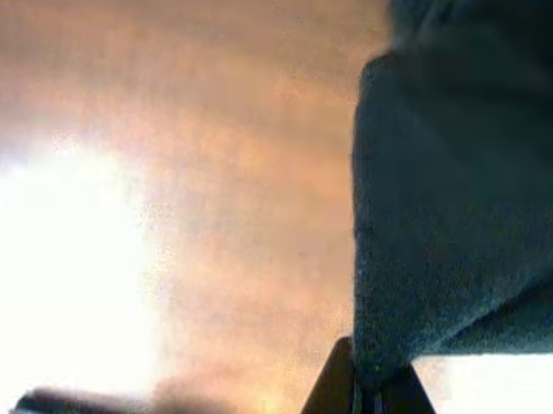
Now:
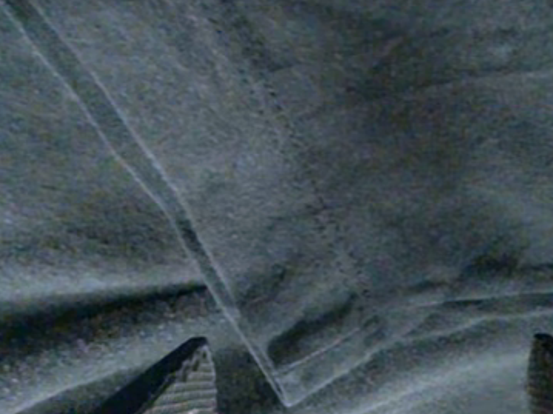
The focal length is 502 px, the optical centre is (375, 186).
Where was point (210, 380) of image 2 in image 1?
on the gripper
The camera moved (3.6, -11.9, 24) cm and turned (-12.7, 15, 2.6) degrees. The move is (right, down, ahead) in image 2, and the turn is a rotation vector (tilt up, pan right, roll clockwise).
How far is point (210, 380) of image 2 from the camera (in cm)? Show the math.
Match in image 1: it moves with the camera, so can't triangulate
Depth ≈ 9.5 cm
